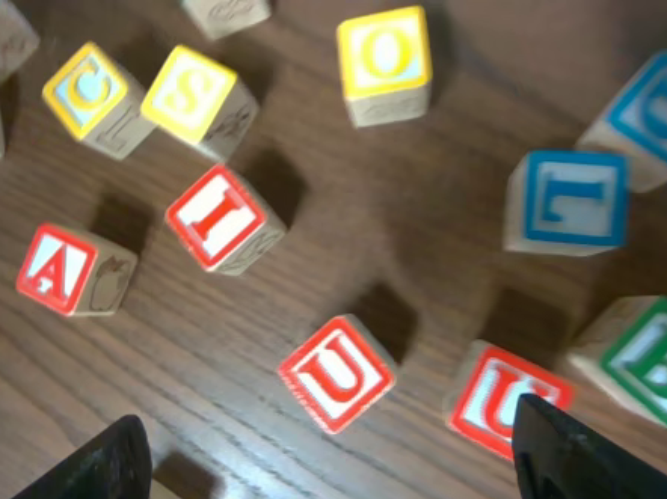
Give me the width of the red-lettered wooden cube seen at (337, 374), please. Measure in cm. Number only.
3.3
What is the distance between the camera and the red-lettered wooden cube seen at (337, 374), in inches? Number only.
6.6
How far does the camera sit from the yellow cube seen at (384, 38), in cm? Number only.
17.2
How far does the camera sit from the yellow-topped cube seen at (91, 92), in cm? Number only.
19.4
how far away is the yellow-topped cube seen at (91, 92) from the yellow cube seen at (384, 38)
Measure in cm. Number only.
11.6
